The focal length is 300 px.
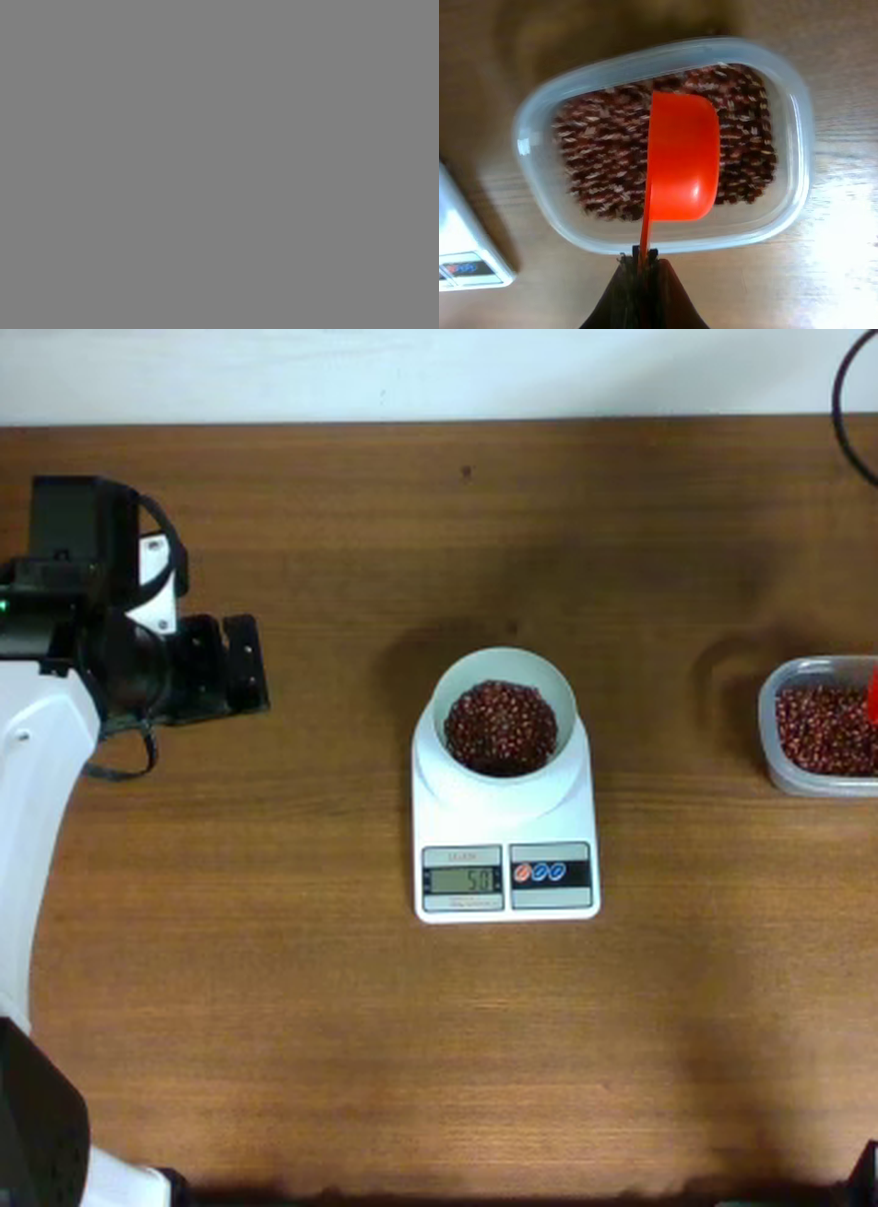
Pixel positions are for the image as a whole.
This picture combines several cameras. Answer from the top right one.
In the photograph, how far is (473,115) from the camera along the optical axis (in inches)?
9.94

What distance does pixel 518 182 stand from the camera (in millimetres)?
279

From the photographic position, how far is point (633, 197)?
0.676ft

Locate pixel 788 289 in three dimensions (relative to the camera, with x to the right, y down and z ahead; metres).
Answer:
(0.124, 0.121, 0.290)

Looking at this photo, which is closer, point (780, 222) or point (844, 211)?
point (780, 222)

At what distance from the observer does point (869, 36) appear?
0.605 ft

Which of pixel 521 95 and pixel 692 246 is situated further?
pixel 521 95

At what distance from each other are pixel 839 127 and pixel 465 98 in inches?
11.58

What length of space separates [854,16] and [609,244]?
20.7 cm

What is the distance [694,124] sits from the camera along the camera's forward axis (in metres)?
0.113

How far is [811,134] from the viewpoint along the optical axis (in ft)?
0.483

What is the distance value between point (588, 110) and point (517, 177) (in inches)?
5.34

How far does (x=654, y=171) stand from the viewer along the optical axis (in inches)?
4.26

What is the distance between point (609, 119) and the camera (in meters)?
0.187

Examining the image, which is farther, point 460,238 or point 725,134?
point 460,238

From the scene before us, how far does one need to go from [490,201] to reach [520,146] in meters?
0.161

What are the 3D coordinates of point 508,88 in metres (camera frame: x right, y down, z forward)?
(-0.120, -0.062, 0.236)

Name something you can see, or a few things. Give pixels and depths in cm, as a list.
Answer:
- tub (791, 136): 15.1 cm
- orange scoop (682, 157): 11.0 cm
